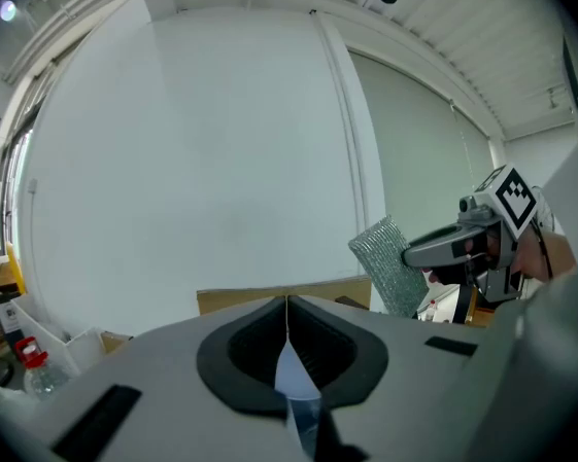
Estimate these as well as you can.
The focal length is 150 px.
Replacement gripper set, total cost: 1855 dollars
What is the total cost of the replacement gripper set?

The replacement gripper set costs 1855 dollars in total.

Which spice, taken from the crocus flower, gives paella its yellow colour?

Saffron.

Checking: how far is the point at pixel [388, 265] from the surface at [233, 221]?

Approximately 42.1 cm.

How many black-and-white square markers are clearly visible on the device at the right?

Just one.

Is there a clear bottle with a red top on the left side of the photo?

Yes, there is.

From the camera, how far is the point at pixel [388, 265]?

17.9 cm from the camera.

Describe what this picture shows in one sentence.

A wide-angle view from a gripper's camera shows a grey surface in front of a tall white wall, with another handheld gripper on the right holding a silvery, textured sheet-like object.

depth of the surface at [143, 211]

Estimated at 39.5 cm.

